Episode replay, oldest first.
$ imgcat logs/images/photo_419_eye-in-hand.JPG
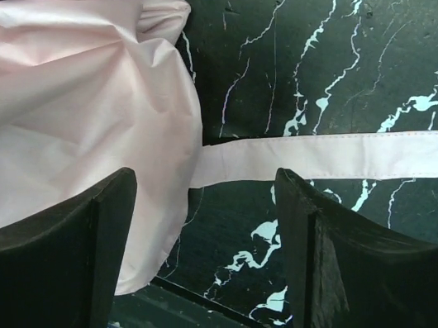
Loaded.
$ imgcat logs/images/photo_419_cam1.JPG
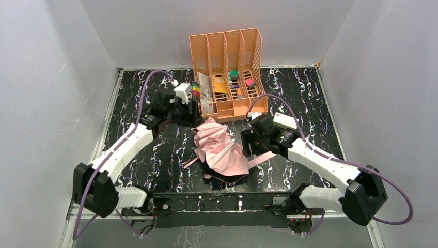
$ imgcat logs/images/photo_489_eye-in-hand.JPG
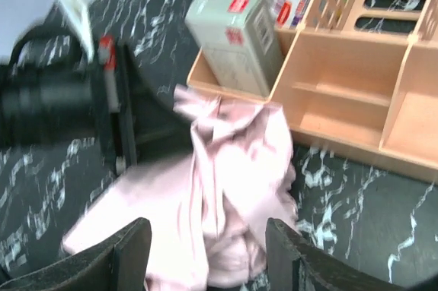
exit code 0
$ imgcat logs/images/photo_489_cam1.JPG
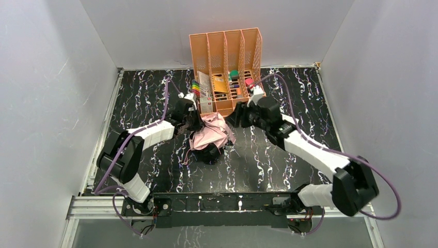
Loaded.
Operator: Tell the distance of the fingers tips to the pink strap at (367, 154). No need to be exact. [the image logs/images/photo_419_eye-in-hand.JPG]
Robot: The separation between the fingertips and the pink strap at (367, 154) measures 0.12 metres.
